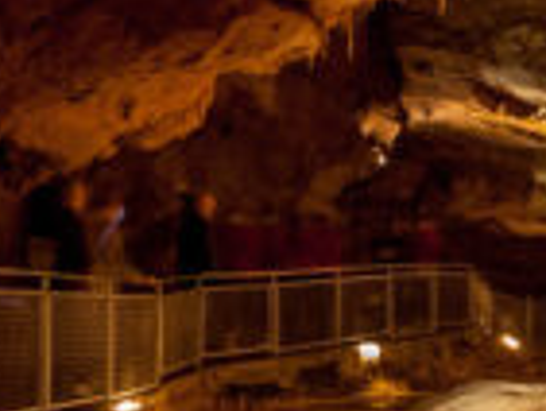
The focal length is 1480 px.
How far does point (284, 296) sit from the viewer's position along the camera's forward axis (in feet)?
47.1

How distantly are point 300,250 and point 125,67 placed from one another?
785cm

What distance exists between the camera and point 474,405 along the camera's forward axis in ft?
40.9

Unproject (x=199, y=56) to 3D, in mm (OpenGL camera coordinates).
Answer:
(-520, 1103, -11228)

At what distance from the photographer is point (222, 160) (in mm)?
17621

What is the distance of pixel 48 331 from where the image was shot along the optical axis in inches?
343

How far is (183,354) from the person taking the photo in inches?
474

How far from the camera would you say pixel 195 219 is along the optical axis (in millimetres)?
14522

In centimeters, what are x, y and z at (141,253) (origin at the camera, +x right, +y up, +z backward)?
(-145, -55, -1742)

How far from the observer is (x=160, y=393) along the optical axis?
36.9 ft

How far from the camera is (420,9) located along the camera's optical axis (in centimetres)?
1547

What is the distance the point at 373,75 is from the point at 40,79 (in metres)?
6.52

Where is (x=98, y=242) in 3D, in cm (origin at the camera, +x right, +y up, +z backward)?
(-164, -35, -1485)

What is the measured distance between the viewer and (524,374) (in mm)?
19305
